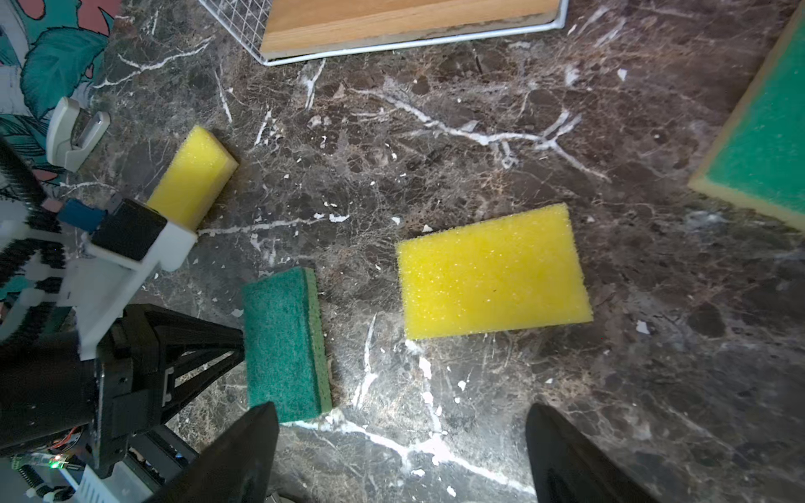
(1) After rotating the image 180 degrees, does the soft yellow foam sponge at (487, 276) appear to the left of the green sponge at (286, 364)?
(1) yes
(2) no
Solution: 1
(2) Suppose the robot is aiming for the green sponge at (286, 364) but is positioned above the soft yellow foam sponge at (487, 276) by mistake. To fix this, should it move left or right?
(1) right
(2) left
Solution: 2
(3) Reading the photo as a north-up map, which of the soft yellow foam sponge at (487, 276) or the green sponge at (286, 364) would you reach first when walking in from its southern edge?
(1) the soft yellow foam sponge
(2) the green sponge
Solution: 2
